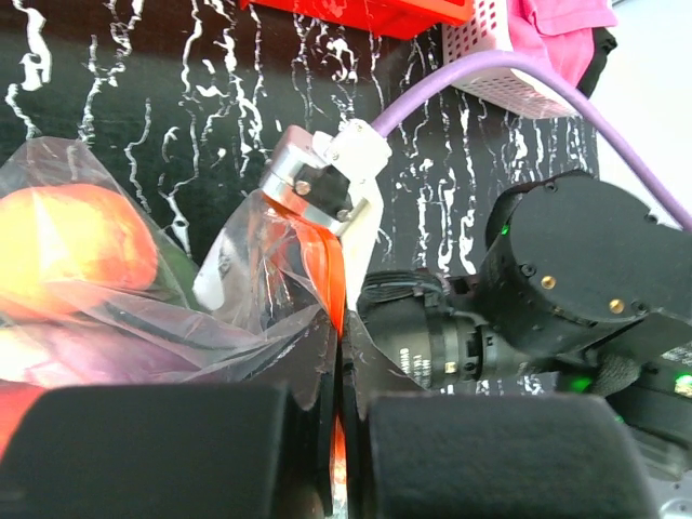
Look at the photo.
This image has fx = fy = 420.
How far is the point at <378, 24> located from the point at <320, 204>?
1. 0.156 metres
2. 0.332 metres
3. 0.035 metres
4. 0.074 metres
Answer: 2. 0.332 metres
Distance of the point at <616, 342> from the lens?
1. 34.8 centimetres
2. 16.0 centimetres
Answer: 2. 16.0 centimetres
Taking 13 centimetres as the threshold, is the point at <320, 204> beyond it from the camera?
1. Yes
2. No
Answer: 1. Yes
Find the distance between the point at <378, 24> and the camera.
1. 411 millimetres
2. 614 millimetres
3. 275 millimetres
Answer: 1. 411 millimetres
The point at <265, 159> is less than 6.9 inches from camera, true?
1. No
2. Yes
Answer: 1. No
